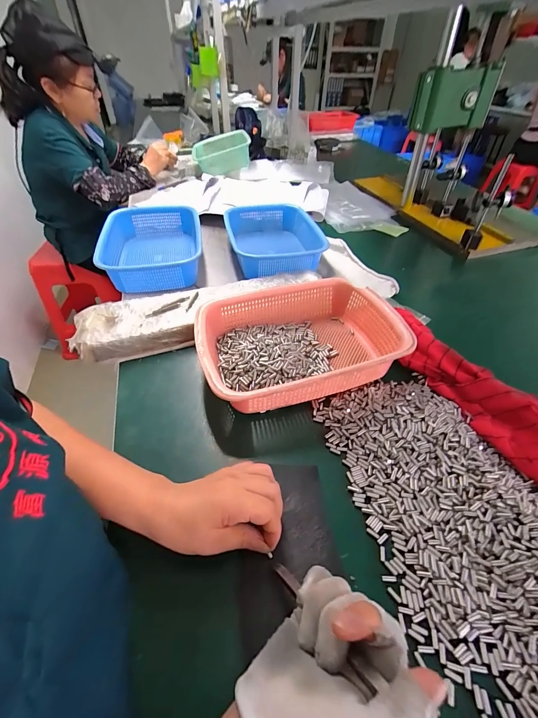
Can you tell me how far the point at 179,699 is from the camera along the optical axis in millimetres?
238

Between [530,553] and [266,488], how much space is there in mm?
258

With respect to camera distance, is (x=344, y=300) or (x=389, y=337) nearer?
(x=389, y=337)

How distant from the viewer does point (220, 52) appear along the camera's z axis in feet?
3.972

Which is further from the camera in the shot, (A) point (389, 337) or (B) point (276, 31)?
(B) point (276, 31)

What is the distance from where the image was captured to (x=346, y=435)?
400 millimetres

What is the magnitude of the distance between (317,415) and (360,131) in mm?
2383

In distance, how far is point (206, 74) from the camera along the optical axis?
1225 mm

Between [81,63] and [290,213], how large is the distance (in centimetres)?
72.3

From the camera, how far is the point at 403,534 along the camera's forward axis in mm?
319

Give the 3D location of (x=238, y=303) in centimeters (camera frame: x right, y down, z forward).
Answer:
(-5.1, -9.2, 51.1)

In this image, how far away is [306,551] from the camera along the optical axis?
31.0 centimetres

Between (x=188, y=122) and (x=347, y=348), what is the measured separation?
1.612 meters

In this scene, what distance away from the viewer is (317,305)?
563 millimetres

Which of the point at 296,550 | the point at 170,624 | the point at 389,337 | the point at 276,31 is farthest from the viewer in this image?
the point at 276,31

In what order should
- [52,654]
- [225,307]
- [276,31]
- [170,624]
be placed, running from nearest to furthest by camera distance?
1. [52,654]
2. [170,624]
3. [225,307]
4. [276,31]

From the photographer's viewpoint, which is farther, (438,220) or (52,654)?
(438,220)

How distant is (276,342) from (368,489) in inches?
9.56

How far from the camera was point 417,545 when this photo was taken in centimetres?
31.2

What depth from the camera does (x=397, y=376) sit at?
1.630 feet

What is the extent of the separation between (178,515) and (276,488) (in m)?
0.096

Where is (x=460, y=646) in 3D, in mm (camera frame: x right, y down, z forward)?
(163, 245, 260)

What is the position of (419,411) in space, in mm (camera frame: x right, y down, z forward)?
(202, 71, 410)
